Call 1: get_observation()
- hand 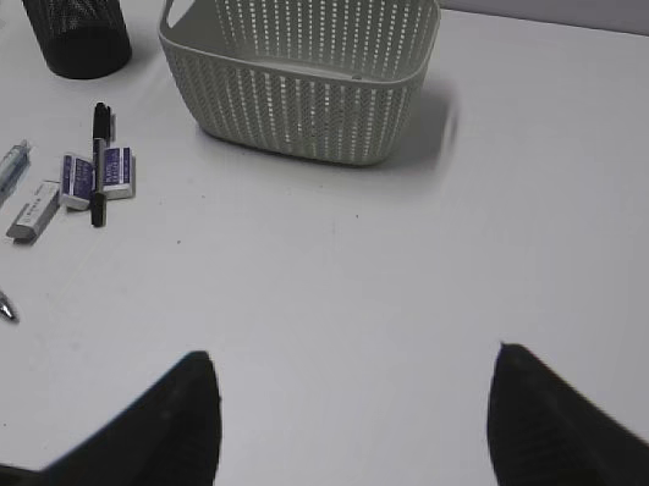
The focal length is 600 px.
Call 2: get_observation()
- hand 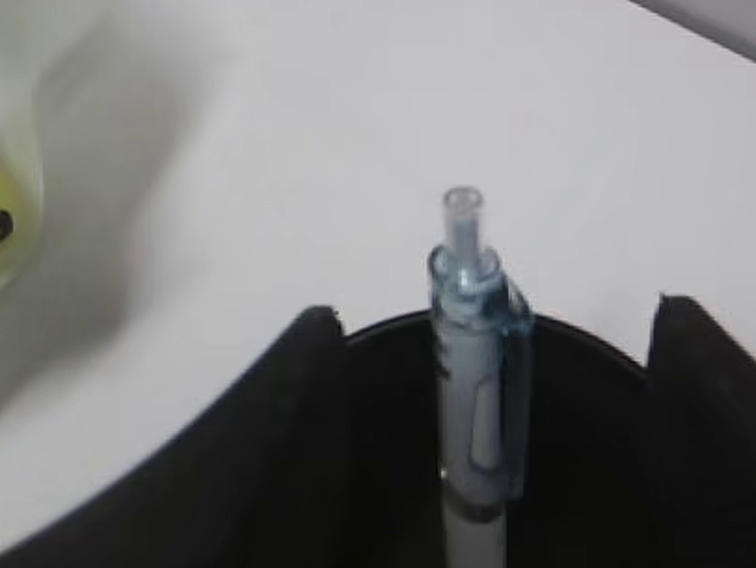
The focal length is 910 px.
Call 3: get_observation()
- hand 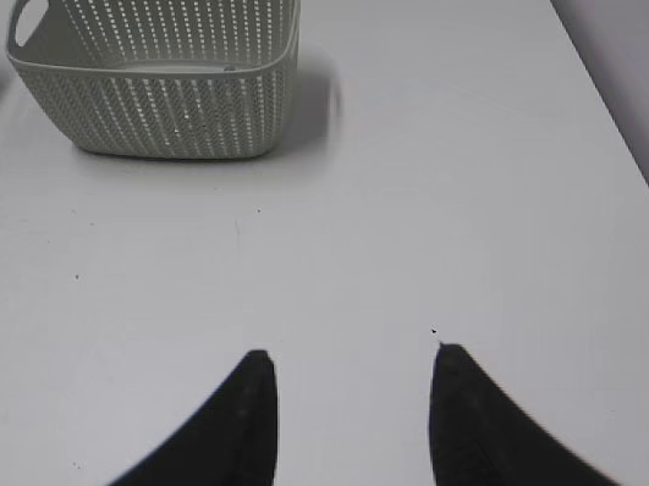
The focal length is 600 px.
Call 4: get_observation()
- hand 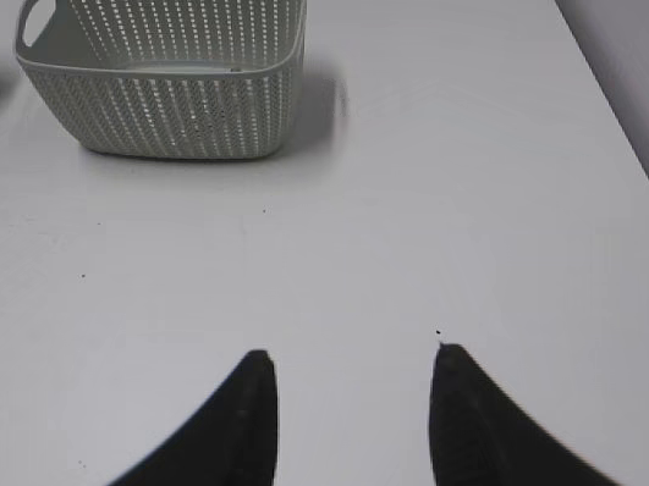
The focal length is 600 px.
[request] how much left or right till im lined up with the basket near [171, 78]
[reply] Left by 4.7 inches
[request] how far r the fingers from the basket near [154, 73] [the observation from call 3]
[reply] 13.7 inches
